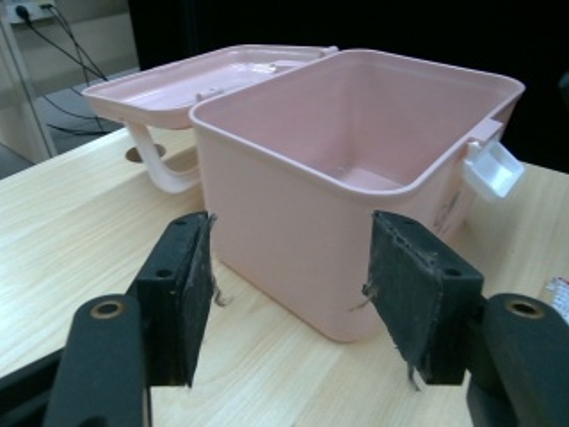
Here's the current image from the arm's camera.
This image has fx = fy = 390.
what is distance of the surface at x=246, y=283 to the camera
11.9 inches
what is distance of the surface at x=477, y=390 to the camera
2.8 inches
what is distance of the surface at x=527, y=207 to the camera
15.6 inches
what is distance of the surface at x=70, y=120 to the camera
74.5 inches
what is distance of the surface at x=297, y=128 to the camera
14.1 inches
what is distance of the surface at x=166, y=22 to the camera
52.9 inches
